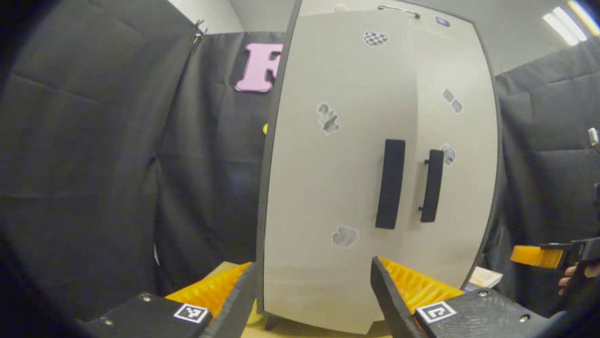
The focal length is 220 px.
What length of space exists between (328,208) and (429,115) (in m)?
0.292

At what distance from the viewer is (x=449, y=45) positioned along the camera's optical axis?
36.1 centimetres

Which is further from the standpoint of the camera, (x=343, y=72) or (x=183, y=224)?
(x=183, y=224)

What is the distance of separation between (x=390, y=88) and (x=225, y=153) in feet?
2.649

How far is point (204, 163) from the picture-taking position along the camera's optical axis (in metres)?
0.946

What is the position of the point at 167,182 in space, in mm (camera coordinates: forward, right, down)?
(921, -648, 87)

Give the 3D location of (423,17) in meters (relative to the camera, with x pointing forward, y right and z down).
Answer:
(0.372, 0.325, -0.458)

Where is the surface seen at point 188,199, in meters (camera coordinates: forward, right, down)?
(0.935, -0.536, 0.174)

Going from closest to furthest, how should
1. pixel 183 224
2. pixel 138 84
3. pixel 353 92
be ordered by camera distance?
pixel 353 92 → pixel 138 84 → pixel 183 224

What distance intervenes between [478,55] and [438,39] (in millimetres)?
134

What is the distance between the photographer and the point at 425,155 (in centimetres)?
37.1

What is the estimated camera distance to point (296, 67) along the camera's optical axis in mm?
413

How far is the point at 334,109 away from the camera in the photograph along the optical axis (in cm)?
37.5

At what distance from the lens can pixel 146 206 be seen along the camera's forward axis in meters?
0.817

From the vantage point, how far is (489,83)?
0.346 m

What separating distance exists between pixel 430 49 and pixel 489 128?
10.15 inches

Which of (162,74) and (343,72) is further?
(162,74)

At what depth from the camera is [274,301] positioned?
435 mm

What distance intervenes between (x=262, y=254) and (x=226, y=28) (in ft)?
8.838

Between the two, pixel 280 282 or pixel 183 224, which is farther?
pixel 183 224

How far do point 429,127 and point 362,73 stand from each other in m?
0.183

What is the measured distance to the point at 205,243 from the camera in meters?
0.953

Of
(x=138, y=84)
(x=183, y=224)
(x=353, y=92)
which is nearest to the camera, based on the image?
(x=353, y=92)
